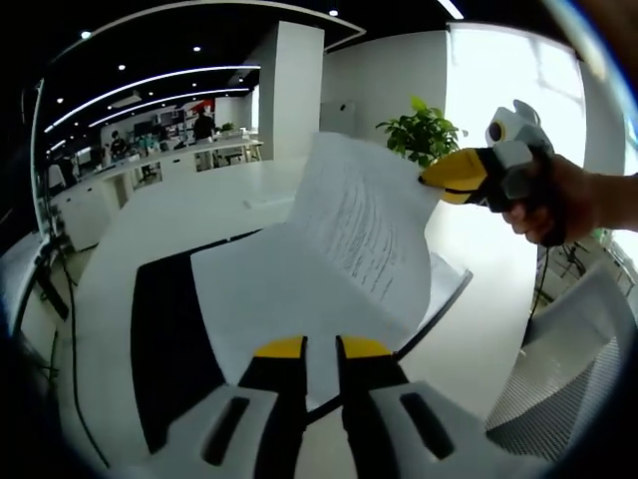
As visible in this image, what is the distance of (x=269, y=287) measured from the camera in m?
0.258

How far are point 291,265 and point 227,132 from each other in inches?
195.04

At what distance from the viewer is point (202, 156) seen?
3.633 meters

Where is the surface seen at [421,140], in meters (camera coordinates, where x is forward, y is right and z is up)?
(0.713, 0.401, 0.403)

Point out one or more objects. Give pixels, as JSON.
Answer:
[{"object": "raised page", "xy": [365, 236]}]

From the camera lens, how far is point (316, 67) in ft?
7.434

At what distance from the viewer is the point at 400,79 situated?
6.830 ft

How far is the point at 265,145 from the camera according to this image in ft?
9.037

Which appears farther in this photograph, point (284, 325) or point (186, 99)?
point (186, 99)

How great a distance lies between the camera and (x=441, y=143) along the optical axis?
65.2cm

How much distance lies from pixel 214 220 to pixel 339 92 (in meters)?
3.532

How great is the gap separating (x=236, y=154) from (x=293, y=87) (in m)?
1.952

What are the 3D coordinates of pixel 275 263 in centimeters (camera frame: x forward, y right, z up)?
(29.7, -6.7, -3.4)

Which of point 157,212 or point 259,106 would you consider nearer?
point 157,212

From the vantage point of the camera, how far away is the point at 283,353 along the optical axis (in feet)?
0.287

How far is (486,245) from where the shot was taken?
1.248 feet

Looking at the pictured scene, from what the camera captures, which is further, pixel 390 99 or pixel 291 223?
pixel 390 99

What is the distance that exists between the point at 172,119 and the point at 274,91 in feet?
10.070
